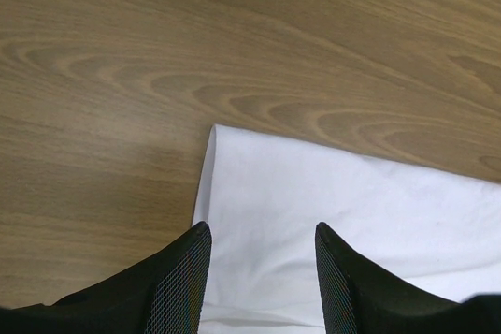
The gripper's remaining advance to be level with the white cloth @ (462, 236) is 7.6 cm.
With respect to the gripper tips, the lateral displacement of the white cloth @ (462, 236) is 15.8 cm right.
